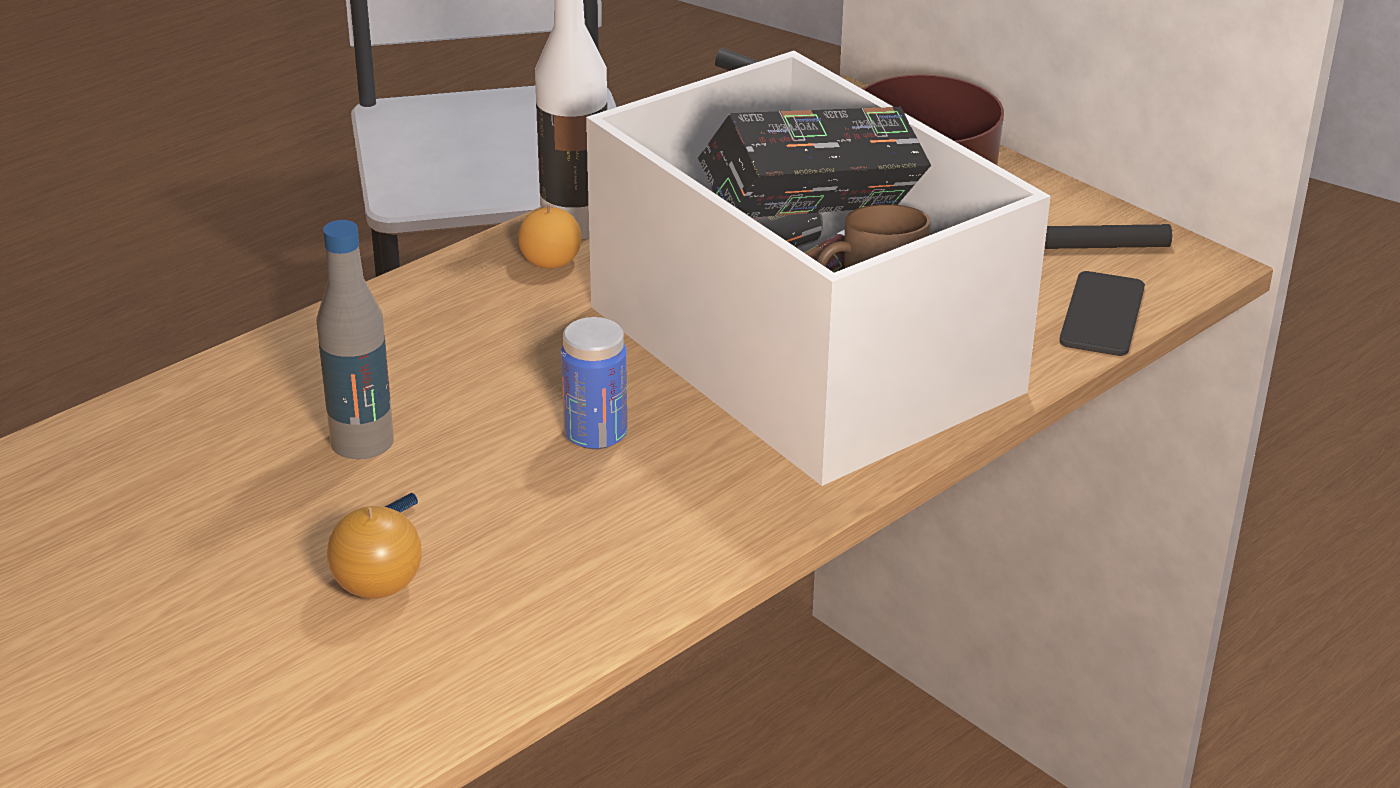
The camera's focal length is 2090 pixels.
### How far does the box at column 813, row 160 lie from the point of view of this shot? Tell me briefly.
Roughly 196 centimeters.

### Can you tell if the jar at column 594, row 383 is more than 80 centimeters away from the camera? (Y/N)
Y

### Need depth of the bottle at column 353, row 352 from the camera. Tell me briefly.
189 centimeters.

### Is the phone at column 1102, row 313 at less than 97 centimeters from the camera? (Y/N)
N

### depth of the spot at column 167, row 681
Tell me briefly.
Depth: 170 centimeters.

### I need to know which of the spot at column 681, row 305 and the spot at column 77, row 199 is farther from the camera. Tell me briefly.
The more distant is the spot at column 77, row 199.

